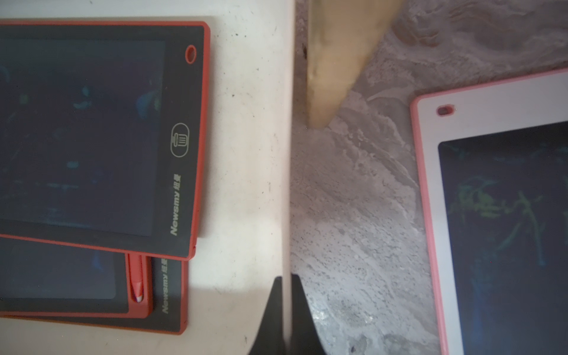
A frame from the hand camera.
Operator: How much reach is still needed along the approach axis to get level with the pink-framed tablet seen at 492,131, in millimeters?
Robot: 60
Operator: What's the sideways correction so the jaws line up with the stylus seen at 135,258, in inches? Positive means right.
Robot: -3.9
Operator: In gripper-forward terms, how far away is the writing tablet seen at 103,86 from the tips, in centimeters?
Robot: 7.3
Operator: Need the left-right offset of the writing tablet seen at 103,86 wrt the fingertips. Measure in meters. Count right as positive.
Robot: -0.116
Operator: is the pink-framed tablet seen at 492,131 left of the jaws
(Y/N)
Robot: N.
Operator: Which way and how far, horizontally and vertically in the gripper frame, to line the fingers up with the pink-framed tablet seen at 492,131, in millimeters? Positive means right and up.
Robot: [128, 55]
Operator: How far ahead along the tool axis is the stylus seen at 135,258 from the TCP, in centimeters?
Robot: 3.1
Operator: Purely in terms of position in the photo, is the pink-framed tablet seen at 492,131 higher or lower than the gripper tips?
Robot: Higher.
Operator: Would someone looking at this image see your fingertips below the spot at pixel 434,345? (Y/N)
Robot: N.
